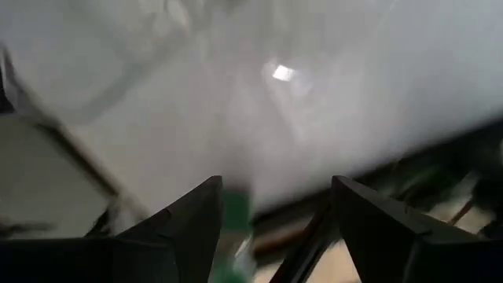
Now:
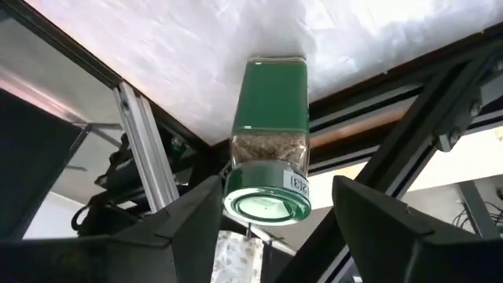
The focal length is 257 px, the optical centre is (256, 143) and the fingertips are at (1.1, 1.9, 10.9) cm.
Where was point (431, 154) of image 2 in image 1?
[325, 247]
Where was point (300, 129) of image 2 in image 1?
[247, 230]
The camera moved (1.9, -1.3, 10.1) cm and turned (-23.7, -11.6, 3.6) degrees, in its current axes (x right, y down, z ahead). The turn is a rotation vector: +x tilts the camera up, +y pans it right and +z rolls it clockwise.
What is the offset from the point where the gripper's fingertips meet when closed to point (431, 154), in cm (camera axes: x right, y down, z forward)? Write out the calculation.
Same point in image 1: (325, 247)
Lens distortion: small
With the camera's turn undone = (325, 247) rotated by (23.7, 11.6, -3.6) degrees = (381, 133)
Shift in x = 381 - 431 = -50 px
Pixels from centre = 381 - 256 = 125 px
Depth = (focal length * move right - pixels from centre * move ahead) / shift = (257 * 1.9 - 125 * 10.1) / (-50) = (488.3 - 1262.5) / (-50) = -774.2 / (-50) = 15.5 cm
Right of the camera = (x - centre x) * depth / focal length = (431 - 256) * 15.5 / 257 = 10.6 cm
Down from the camera = (y - centre y) * depth / focal length = (154 - 143) * 15.5 / 257 = 0.7 cm
From the fingertips = (right, down, depth) - fingertips = (10.6, 0.7, 15.5) - (1.1, 1.9, 10.9) = (9.5, -1.2, 4.6) cm
Between the fingers? no
